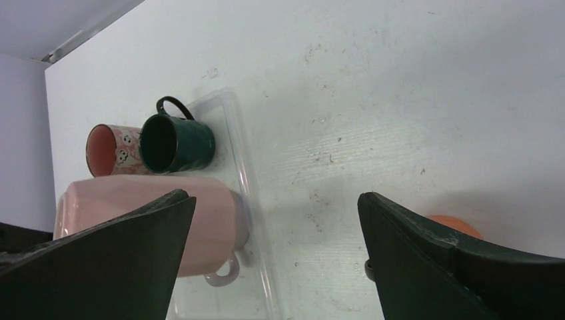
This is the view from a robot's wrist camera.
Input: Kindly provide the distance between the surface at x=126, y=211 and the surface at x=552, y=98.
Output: It comes to 389 mm.
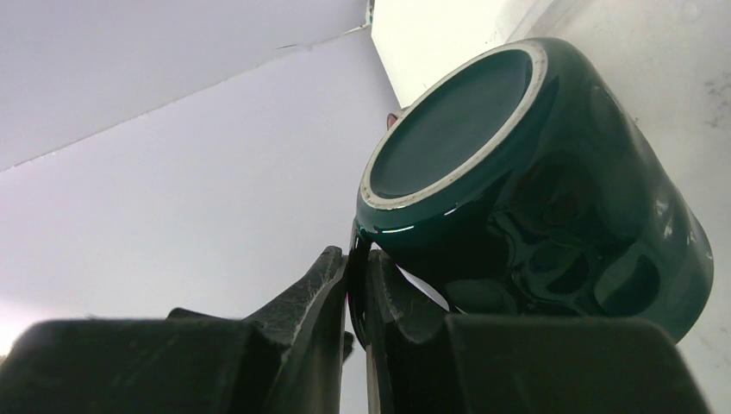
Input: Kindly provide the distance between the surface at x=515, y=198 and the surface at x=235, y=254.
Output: It comes to 745 mm.
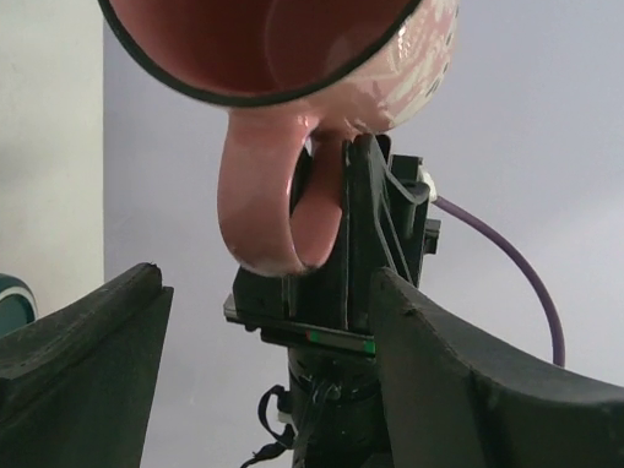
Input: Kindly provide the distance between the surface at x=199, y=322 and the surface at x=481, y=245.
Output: It comes to 397 mm.
